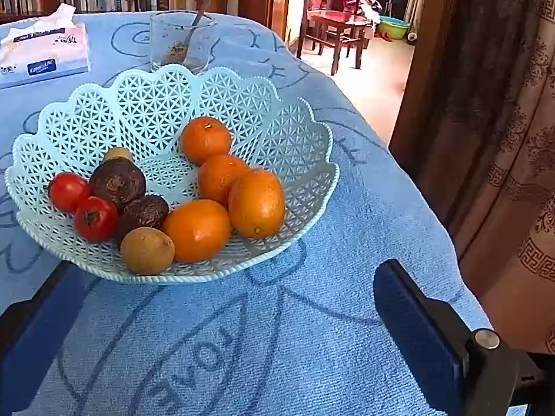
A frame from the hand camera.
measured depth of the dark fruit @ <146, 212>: 0.203 meters
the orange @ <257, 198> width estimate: 0.033 meters
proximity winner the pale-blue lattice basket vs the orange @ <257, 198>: the orange
